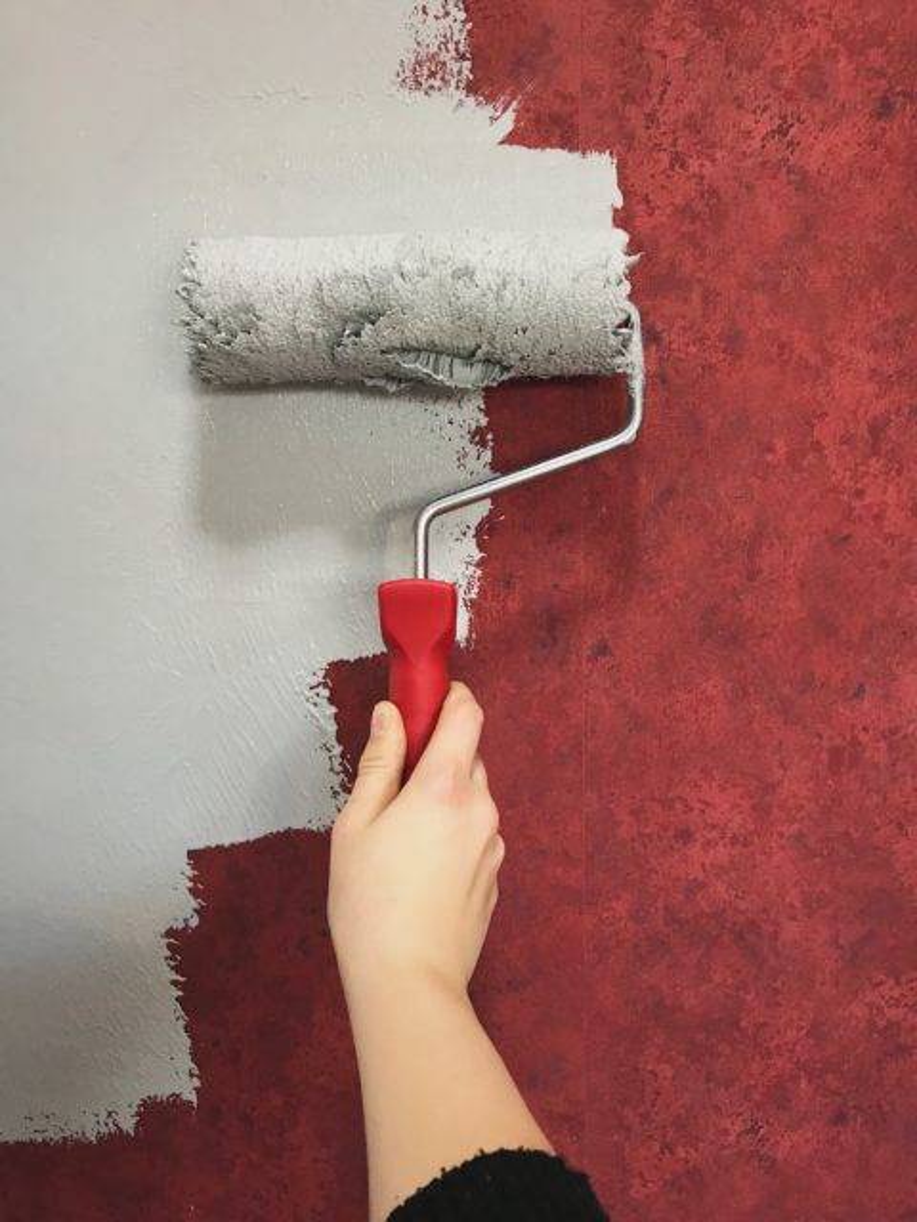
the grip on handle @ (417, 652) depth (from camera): 23.4 inches
